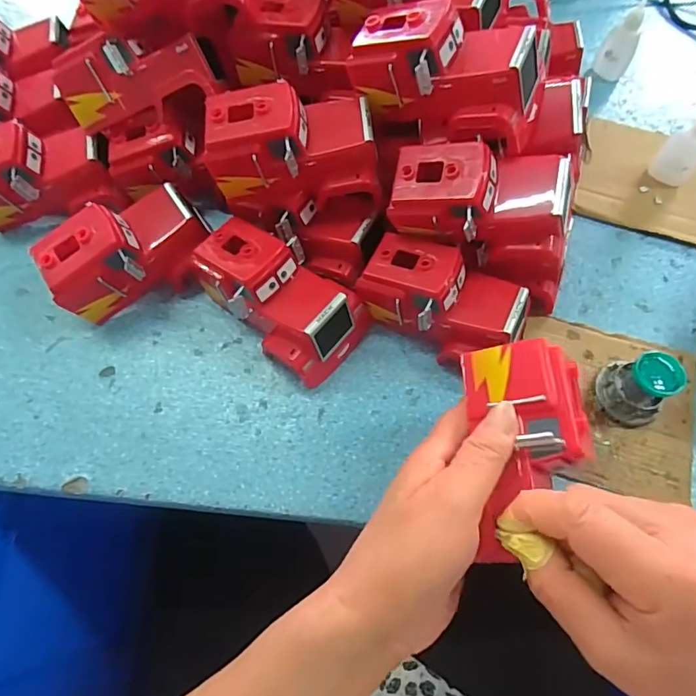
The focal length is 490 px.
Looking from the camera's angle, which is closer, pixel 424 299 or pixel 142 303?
pixel 424 299

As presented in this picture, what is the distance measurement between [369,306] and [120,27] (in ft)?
0.91

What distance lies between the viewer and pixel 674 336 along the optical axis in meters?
0.39

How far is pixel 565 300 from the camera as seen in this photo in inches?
15.65

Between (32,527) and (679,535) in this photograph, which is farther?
(32,527)

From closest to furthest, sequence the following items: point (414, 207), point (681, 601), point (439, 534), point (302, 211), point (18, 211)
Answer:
1. point (681, 601)
2. point (439, 534)
3. point (414, 207)
4. point (302, 211)
5. point (18, 211)

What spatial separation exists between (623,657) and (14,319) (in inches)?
17.63

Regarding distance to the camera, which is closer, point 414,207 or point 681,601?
point 681,601

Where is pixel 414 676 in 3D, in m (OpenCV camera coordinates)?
(0.050, 0.246, 0.368)

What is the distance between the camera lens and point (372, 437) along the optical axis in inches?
13.77

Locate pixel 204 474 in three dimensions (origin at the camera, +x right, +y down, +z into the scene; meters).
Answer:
(-0.099, 0.087, 0.338)

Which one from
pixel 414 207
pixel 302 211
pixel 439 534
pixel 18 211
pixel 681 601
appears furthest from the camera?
pixel 18 211

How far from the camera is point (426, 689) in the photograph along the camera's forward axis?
0.36m

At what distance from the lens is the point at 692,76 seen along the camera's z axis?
1.683 feet

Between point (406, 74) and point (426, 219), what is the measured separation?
0.09 metres

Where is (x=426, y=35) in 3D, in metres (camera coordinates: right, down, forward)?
(0.048, -0.192, 0.298)

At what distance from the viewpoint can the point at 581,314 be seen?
39.4 centimetres

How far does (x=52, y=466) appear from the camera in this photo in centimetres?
34.1

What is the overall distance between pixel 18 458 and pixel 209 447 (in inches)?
5.15

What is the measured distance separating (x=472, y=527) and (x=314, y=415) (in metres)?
0.15

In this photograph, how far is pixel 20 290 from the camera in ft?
1.31

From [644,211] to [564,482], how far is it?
26.2 cm

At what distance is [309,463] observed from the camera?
341 mm
